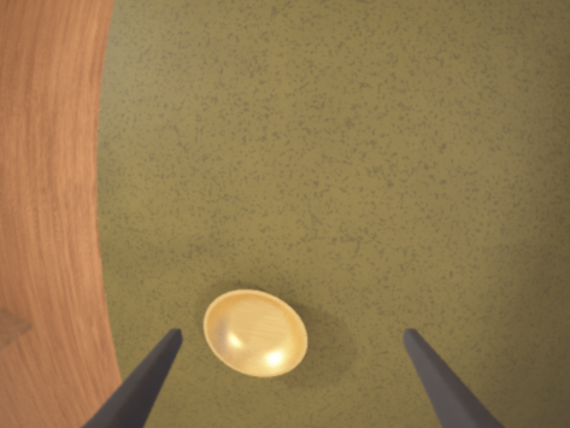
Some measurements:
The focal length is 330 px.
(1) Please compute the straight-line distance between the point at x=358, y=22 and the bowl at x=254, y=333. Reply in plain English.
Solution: Approximately 269 mm.
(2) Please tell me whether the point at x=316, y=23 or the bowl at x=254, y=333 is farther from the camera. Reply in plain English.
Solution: The bowl at x=254, y=333 is deeper.
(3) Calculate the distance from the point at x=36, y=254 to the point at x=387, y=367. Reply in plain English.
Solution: Around 1730 mm, point to point.
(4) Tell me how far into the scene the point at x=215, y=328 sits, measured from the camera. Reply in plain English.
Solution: That's 268 mm.
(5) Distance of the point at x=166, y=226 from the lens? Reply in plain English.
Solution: Somewhere near 270 mm.
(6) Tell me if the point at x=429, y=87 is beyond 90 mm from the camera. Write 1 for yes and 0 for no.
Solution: 1
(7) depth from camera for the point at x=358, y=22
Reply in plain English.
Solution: 206 mm or so.
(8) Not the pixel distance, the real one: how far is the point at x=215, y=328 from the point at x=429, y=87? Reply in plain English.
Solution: My estimate is 261 mm.
